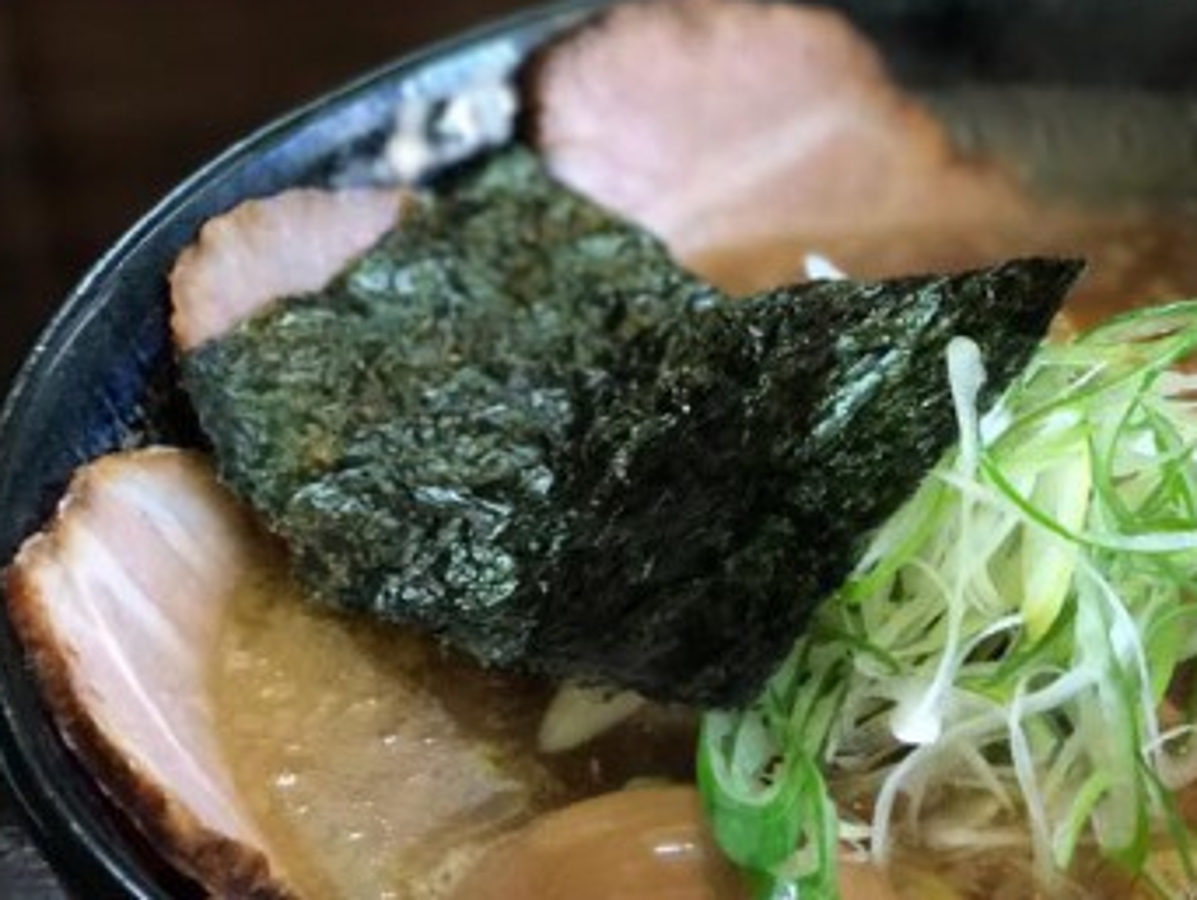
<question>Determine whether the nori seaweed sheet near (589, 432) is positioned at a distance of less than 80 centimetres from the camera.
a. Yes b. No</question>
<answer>a.</answer>
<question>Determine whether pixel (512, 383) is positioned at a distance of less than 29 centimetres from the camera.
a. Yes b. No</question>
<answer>b.</answer>
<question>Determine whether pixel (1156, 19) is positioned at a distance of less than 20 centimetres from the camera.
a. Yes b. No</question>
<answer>b.</answer>
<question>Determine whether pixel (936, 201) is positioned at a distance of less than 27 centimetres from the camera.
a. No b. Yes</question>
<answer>a.</answer>
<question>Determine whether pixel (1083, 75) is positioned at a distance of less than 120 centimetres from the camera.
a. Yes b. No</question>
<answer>a.</answer>
